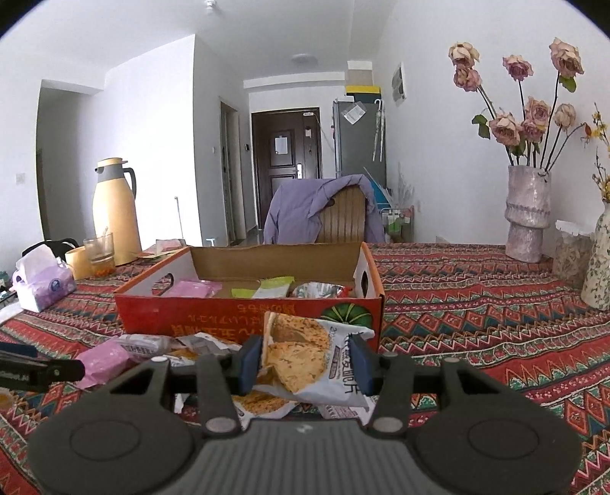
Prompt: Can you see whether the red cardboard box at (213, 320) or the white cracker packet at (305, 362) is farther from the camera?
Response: The red cardboard box.

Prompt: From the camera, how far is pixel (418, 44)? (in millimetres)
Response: 1283 mm.

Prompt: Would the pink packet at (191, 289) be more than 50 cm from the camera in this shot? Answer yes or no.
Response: No.

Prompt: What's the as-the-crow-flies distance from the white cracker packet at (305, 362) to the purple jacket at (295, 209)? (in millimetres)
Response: 1207 mm.

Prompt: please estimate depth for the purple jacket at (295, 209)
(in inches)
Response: 50.7 in.

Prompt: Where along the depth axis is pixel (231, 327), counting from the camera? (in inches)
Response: 11.6 in.

